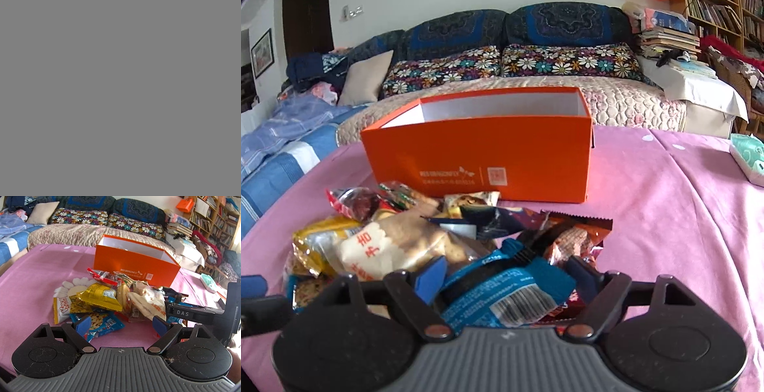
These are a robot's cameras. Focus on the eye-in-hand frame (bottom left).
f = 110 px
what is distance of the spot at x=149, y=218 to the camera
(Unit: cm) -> 132.3
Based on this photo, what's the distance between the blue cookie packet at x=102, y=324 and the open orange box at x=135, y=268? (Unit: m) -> 0.209
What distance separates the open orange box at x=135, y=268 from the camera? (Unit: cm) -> 34.6
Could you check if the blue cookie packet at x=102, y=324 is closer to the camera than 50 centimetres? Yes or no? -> yes
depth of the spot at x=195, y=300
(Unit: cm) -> 40.5
